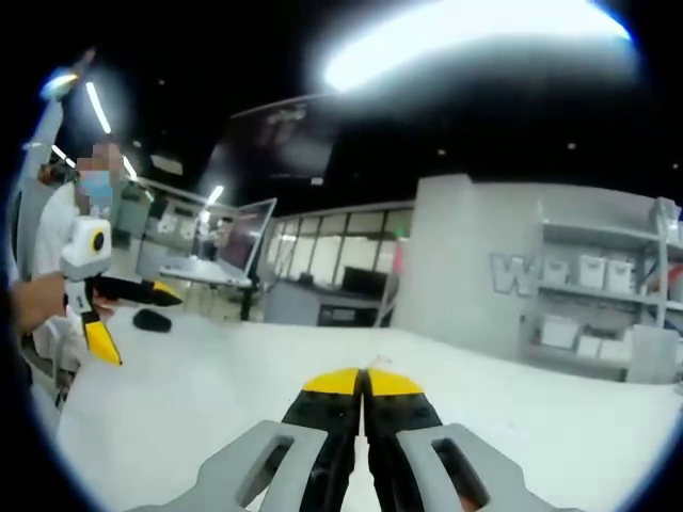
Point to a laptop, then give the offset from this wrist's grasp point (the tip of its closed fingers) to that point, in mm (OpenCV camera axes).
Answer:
(240, 245), offset (-385, -118, 542)

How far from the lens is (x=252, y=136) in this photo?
26.30 inches

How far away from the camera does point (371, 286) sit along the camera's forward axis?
338.3 centimetres

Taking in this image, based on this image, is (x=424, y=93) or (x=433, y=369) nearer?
(x=433, y=369)

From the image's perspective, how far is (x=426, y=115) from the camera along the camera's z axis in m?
2.181

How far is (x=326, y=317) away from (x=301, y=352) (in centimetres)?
186.1

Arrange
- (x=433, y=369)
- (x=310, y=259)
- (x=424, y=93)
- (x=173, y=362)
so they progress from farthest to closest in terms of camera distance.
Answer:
(x=310, y=259) > (x=424, y=93) > (x=433, y=369) > (x=173, y=362)

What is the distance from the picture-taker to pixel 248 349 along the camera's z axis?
1.476 feet

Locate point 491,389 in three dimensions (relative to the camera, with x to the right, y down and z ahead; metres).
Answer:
(0.360, 0.331, 0.455)

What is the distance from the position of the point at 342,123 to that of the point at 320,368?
2.184ft

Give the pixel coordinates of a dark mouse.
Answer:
[152,318]

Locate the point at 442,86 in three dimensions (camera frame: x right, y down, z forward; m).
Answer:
(0.898, -1.849, 1.681)

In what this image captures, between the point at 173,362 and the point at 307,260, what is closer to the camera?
the point at 173,362

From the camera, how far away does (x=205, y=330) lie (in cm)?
45.9

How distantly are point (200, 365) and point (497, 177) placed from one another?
3.087m

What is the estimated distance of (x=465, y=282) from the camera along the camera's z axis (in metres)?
2.288

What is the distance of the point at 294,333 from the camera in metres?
0.702

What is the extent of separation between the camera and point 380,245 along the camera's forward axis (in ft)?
13.003

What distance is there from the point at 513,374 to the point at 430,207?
2633 mm
